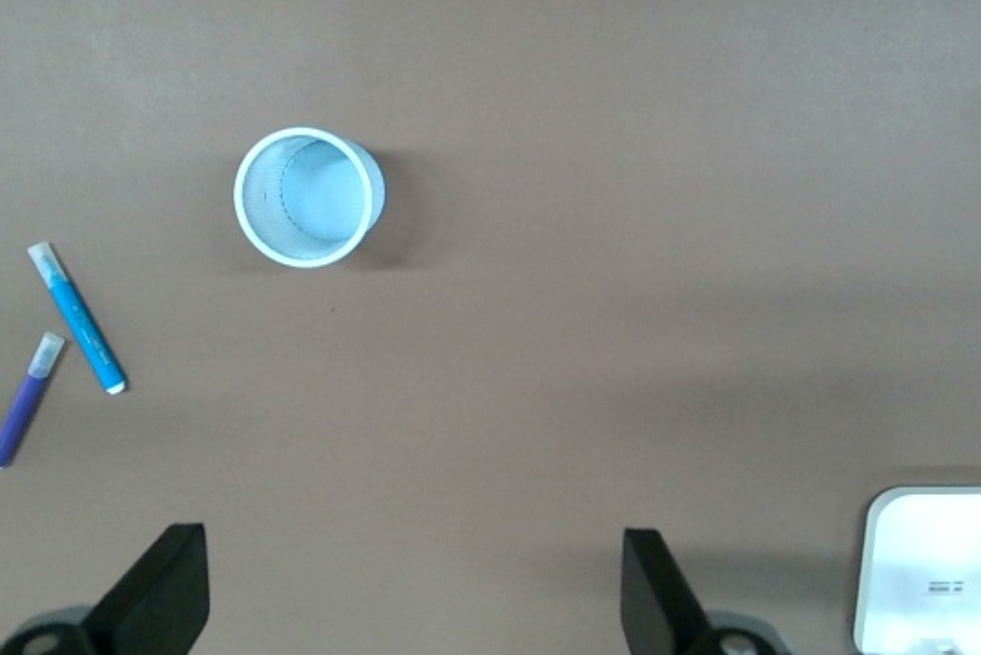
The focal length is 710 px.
would the cup seen at (309, 187) be more than 6 centimetres across
(yes/no) Yes
